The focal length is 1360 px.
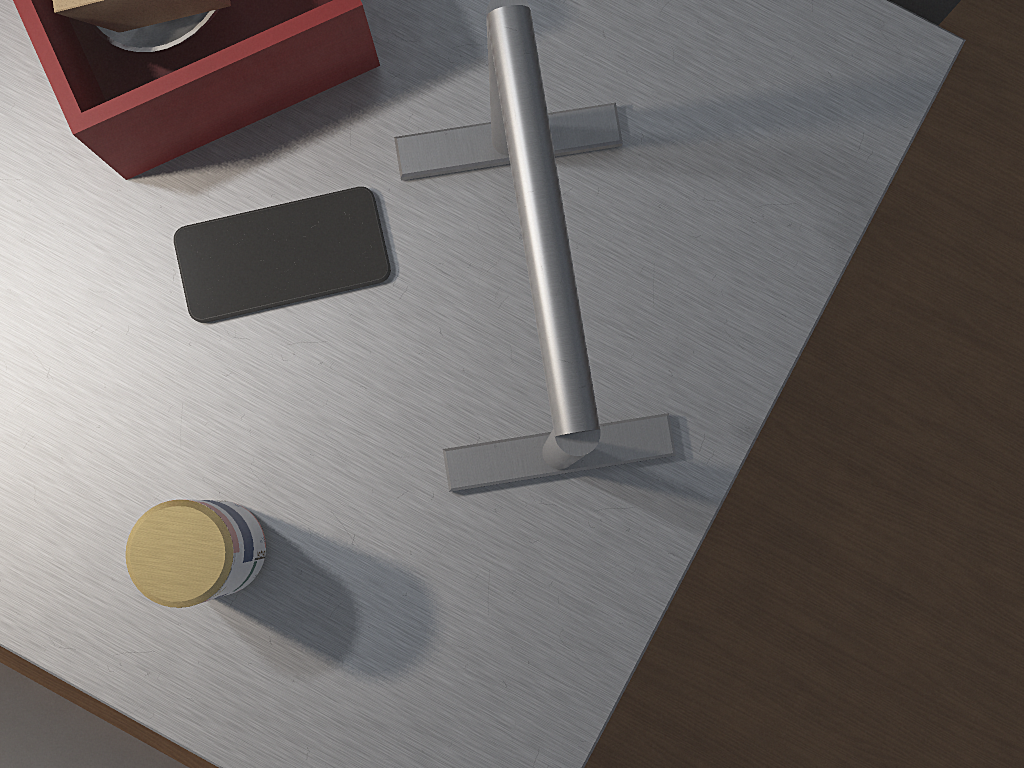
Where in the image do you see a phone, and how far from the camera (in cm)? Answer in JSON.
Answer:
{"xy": [281, 254], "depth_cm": 96.2}

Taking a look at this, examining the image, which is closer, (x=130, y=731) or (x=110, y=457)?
(x=110, y=457)

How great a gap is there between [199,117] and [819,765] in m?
1.036

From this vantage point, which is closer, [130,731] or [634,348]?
[634,348]

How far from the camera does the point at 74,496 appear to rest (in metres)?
0.954

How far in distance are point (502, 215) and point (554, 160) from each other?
10.47 inches

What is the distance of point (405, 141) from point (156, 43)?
0.183 metres

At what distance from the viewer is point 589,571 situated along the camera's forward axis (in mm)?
951

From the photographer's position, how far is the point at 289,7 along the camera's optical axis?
0.983 m

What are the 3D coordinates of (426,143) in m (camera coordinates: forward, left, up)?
(0.965, 0.061, 0.171)

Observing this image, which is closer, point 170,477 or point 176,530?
point 176,530

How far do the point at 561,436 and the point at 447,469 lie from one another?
25.8cm

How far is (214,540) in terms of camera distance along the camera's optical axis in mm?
830

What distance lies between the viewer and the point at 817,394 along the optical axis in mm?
1580

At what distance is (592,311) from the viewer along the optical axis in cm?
96.7

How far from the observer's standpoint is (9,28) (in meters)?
0.984

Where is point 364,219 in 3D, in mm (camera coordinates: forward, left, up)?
(964, 105, 117)

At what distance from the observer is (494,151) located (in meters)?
0.965
